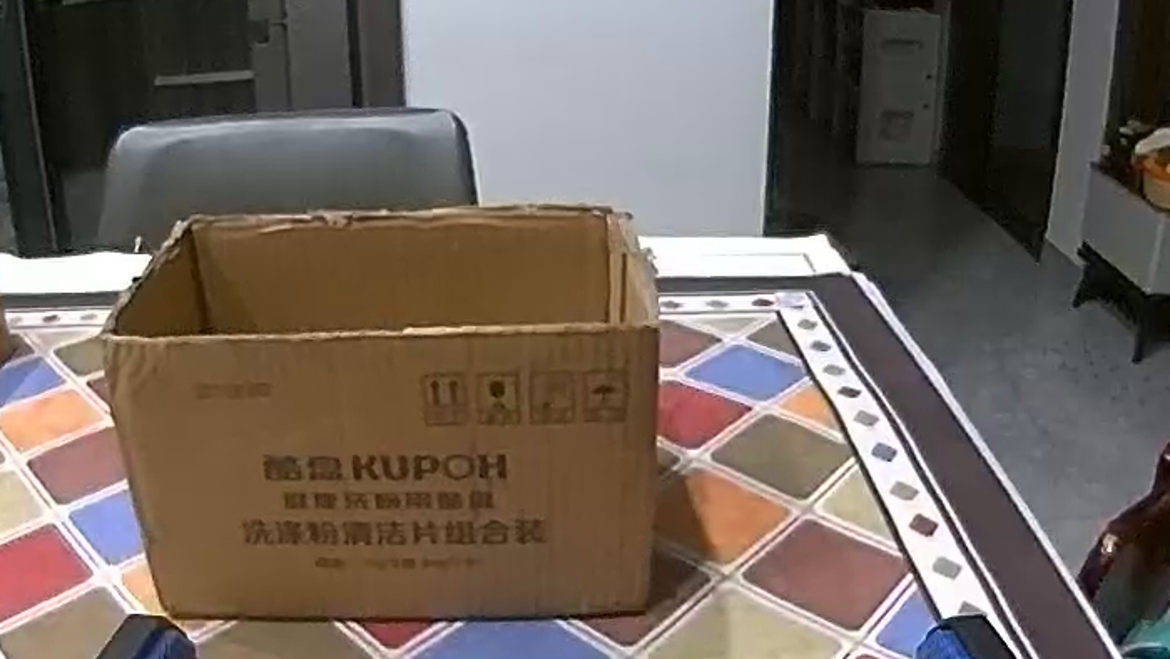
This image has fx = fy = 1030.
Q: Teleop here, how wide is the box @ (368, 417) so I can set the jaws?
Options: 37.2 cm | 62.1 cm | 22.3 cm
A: 22.3 cm
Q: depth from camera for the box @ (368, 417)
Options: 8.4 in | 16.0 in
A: 16.0 in
